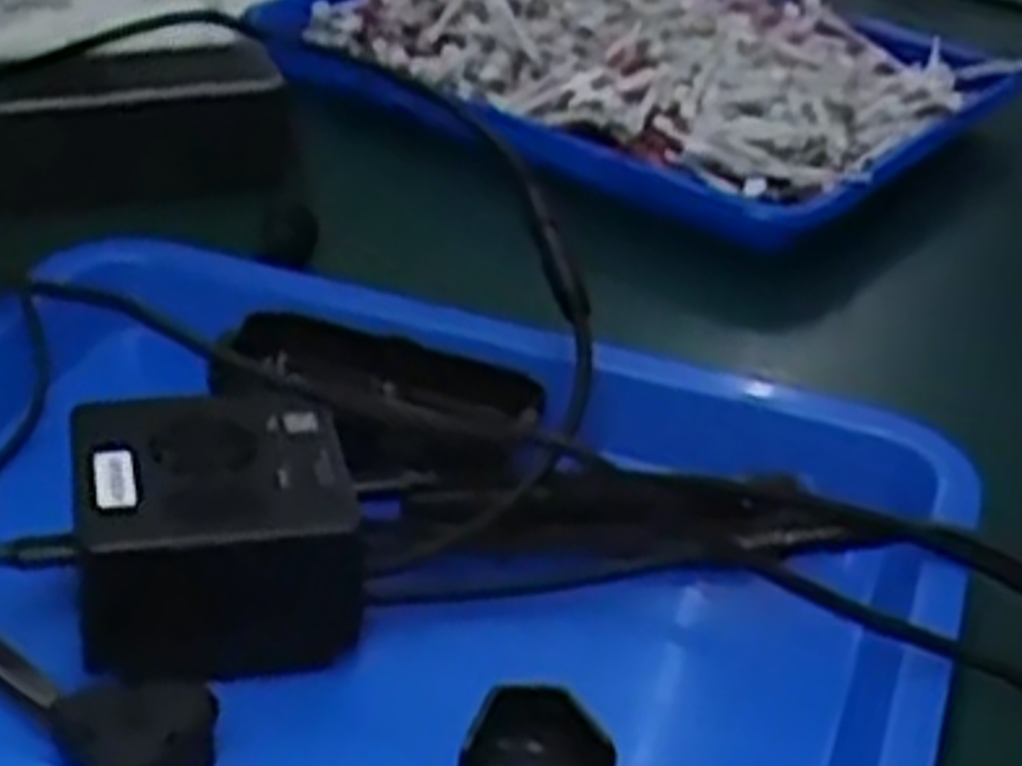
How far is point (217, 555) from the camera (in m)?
0.446
